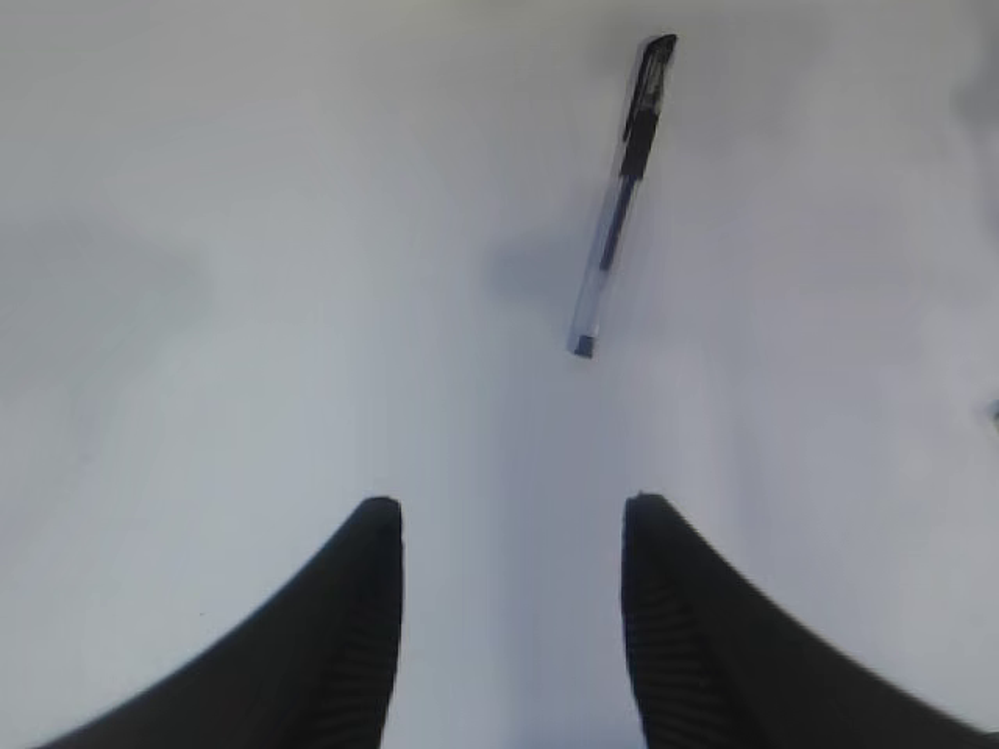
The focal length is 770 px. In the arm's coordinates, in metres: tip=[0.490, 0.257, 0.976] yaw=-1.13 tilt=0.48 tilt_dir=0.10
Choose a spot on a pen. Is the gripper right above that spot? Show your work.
Pen: at (647, 100)
Going straight down, the gripper lands at: (421, 466)
Offset right in the image ≈ 0.096 m
Offset up in the image ≈ 0.161 m
Image right, in the arm's axes = (cos(yaw), sin(yaw)) = (cos(-1.13), sin(-1.13)) = (0.427, -0.904)
Image up, in the arm's axes = (-sin(yaw), cos(yaw)) = (0.904, 0.427)
Move = offset right × image right + offset up × image up = 0.096 × (0.427, -0.904) + 0.161 × (0.904, 0.427) = (0.187, -0.018) m
Goal = tip + move = (0.490, 0.257) + (0.187, -0.018) = (0.677, 0.239) m
Length of the move = √(0.187² + (-0.018)²) = 0.188 m
Lined up (within 0.02 m)? 0.188 ≥ 0.02, so no
